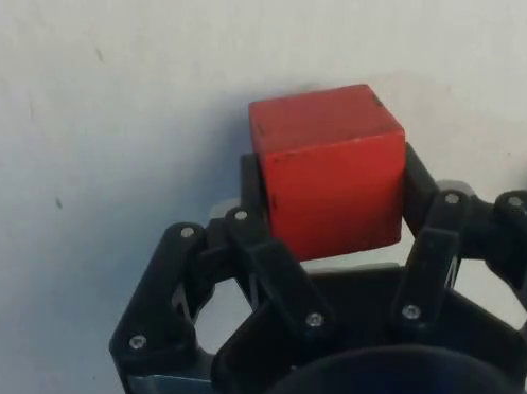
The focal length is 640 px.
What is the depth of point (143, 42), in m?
0.26
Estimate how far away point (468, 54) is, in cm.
29.1
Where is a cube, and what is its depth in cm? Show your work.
Pixel: (329, 169)
Edges: (264, 183), (405, 160)
Apparent span = √((405 − 264)² + (183 − 160)²) = 143 px
Actual span ≈ 4.6 cm
Distance = focal length × actual span ÷ apparent span = 640 × 4.6 ÷ 143 = 20.6 cm
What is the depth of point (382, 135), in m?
0.20
